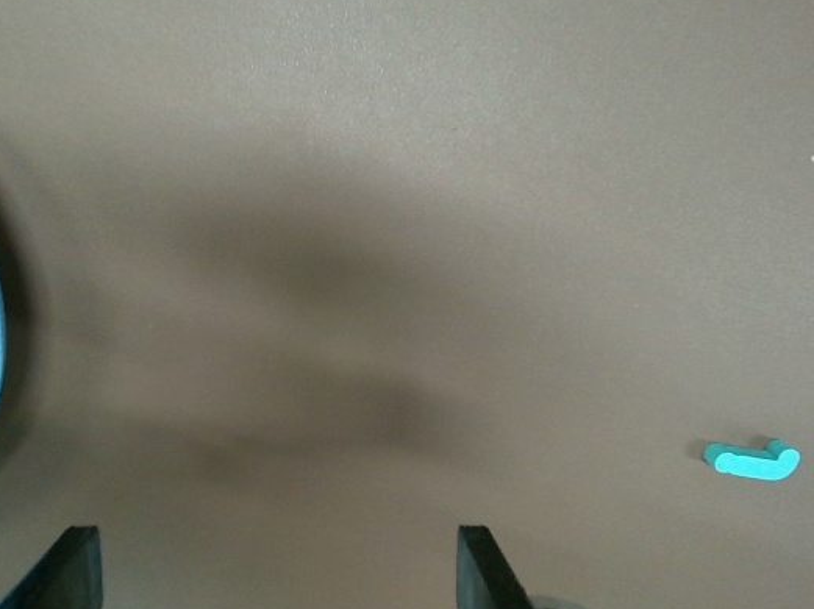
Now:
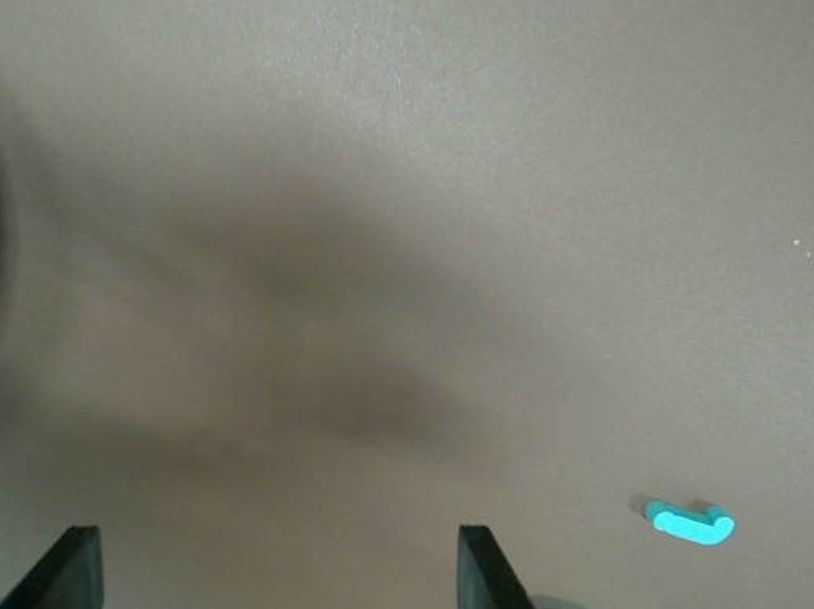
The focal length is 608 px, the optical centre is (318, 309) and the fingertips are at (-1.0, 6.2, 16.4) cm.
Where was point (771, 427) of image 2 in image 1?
out of view
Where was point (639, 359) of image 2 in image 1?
[671, 304]
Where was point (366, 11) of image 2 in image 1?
[339, 9]
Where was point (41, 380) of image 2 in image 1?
[90, 415]
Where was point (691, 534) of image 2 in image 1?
[756, 472]
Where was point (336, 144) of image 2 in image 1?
[332, 142]
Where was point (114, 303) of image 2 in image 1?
[146, 332]
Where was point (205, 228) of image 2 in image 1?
[219, 246]
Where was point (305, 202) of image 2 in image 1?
[311, 203]
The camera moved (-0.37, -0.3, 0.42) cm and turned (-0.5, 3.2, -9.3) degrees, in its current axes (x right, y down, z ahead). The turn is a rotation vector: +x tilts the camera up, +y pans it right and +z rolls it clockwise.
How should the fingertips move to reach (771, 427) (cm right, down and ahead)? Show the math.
Match in image 1: out of view, so can't triangulate
Depth by eye ≈ 23.9 cm
Right of the camera ≈ 18.0 cm
Down from the camera ≈ 4.7 cm
Offset = (right, down, depth) − fingertips = (18.0, 4.7, 23.9) − (-1.0, 6.2, 16.4) = (19.0, -1.5, 7.5) cm
Between the fingers? no
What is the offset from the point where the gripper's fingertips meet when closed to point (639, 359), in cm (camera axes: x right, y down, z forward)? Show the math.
Match in image 1: (671, 304)
Lens distortion: small
Corrected for the turn = (671, 304) rotated by (0.5, -3.2, 9.3) degrees = (624, 352)
Parallax in x = 624 − 639 = -15 px
Pixels from centre = 624 − 318 = 306 px
Depth = (focal length × move right − pixels from centre × move ahead) ÷ parallax = (608 × (-0.37) − 306 × 0.42) ÷ (-15) = (-224.96 − 128.52) ÷ (-15) = -353.48 ÷ (-15) = 23.6 cm
Right of the camera ≈ 12.6 cm
Down from the camera ≈ 2.0 cm
Offset = (right, down, depth) − fingertips = (12.6, 2.0, 23.6) − (-1.0, 6.2, 16.4) = (13.6, -4.2, 7.2) cm
Between the fingers? no
